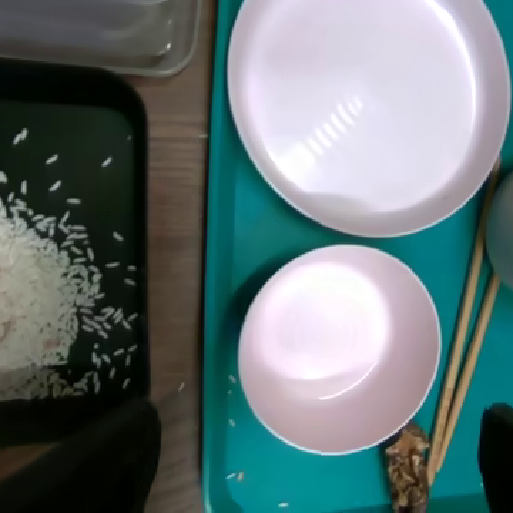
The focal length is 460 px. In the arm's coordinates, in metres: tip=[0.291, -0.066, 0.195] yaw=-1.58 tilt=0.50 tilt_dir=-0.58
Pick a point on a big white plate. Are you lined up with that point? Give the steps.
Big white plate: at (369, 80)
Going straight down, the gripper lands at: (228, 299)
Gap right in the picture: about 0.089 m
Gap up in the picture: about 0.140 m
Picture right, in the arm's axes = (cos(yaw), sin(yaw)) = (cos(-1.58), sin(-1.58)) = (-0.009, -1.000)
Picture up, in the arm's axes = (-sin(yaw), cos(yaw)) = (1.000, -0.009)
Move = gap right * picture right + gap up * picture up = 0.089 * (-0.009, -1.000) + 0.140 * (1.000, -0.009) = (0.139, -0.090) m
Goal = tip + move = (0.291, -0.066) + (0.139, -0.090) = (0.430, -0.156) m
Distance to move = sqrt(0.139^2 + (-0.090)^2) = 0.166 m
Lined up (within 0.02 m)? 0.166 >= 0.02, so no
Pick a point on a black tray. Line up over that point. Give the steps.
Black tray: at (74, 104)
Going straight down, the gripper lands at: (228, 299)
Gap right in the picture: about -0.085 m
Gap up in the picture: about 0.111 m
Picture right, in the arm's axes = (cos(yaw), sin(yaw)) = (cos(-1.58), sin(-1.58)) = (-0.009, -1.000)
Picture up, in the arm's axes = (-sin(yaw), cos(yaw)) = (1.000, -0.009)
Move = gap right * picture right + gap up * picture up = -0.085 * (-0.009, -1.000) + 0.111 * (1.000, -0.009) = (0.112, 0.084) m
Goal = tip + move = (0.291, -0.066) + (0.112, 0.084) = (0.403, 0.018) m
Distance to move = sqrt(0.112^2 + 0.084^2) = 0.140 m
Lined up to begin with (within 0.02 m)? 0.140 >= 0.02, so no
